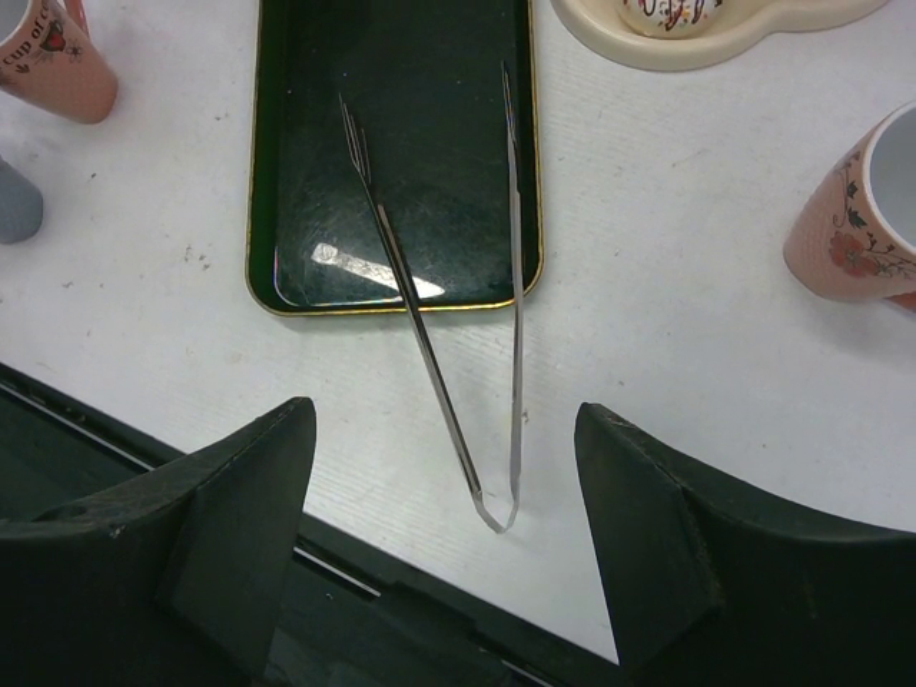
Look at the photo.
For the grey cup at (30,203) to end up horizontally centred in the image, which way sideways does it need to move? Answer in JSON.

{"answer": "right"}

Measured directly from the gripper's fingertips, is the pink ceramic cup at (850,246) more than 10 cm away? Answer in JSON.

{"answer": true}

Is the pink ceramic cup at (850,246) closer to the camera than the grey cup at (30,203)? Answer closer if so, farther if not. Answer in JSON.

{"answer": "closer"}

